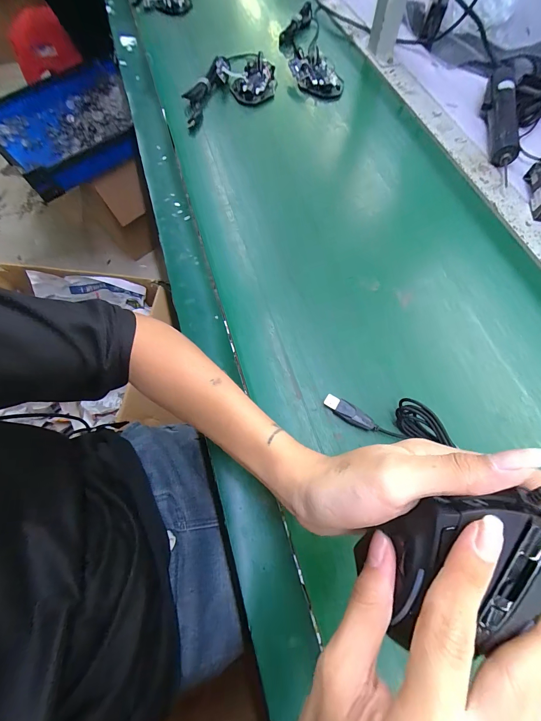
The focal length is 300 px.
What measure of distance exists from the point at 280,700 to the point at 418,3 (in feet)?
3.68

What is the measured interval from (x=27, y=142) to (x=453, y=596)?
139.0cm

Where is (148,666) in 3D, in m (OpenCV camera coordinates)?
(-0.131, 0.329, 0.321)

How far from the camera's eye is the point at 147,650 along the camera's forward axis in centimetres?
32.6

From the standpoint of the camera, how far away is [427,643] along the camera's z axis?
11.8 cm

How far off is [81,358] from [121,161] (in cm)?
90.9

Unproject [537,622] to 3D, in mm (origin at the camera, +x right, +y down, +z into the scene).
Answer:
(120, 118, 134)

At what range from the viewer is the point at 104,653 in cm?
30.0

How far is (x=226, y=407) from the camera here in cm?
22.7

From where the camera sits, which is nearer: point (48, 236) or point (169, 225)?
point (169, 225)

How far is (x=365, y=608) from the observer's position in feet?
0.47

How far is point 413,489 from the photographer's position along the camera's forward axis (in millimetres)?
145

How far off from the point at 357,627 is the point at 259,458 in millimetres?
99

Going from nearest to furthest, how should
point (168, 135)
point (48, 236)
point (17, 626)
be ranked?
point (17, 626)
point (168, 135)
point (48, 236)

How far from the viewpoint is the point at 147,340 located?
0.27 m

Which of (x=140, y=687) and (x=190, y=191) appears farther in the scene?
(x=190, y=191)

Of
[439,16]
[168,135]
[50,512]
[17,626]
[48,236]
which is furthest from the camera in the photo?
[48,236]

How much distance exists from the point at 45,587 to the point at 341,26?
104.3 centimetres

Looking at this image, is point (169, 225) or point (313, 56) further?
point (313, 56)

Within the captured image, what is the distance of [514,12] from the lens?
1.740ft

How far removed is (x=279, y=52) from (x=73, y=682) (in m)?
0.97

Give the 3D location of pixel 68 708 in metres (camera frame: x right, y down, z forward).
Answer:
(-0.192, 0.330, 0.283)

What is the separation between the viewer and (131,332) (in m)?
0.28
